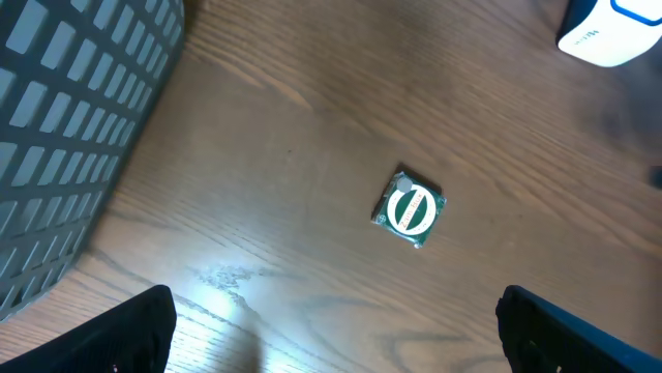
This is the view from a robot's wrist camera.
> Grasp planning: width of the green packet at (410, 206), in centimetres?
6.6 cm
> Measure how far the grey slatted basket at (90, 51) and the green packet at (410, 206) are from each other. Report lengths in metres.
0.311 m
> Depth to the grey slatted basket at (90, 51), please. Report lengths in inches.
8.3 in
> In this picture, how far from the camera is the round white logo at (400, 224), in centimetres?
37.6 cm
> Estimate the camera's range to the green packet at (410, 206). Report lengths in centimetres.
37.7 cm
